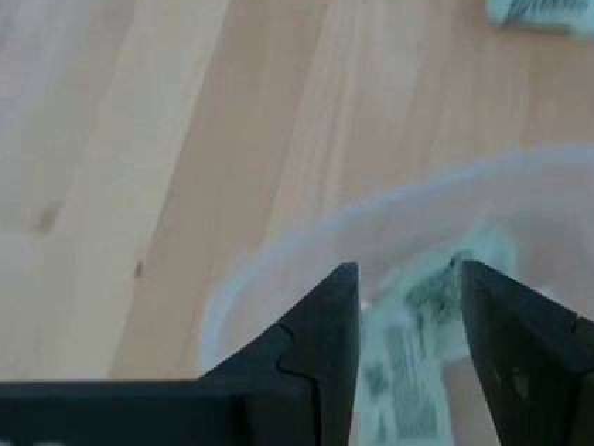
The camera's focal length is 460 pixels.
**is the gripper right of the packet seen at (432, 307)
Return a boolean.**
False

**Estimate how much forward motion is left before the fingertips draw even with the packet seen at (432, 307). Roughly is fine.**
Approx. 2 in

